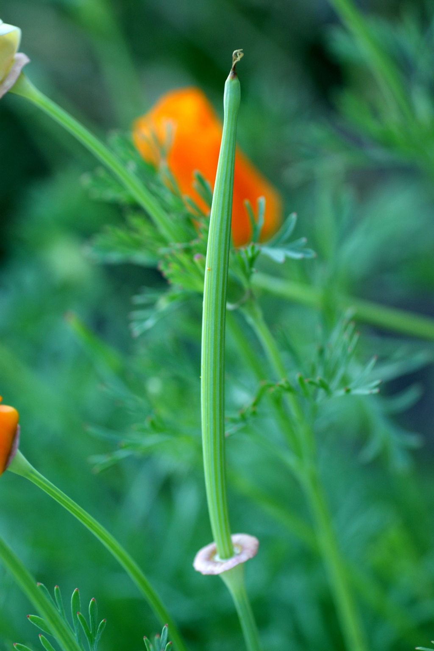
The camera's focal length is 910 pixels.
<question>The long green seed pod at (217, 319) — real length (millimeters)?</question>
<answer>approx. 75 millimeters</answer>
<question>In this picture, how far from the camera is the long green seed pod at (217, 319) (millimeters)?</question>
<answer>approx. 133 millimeters</answer>
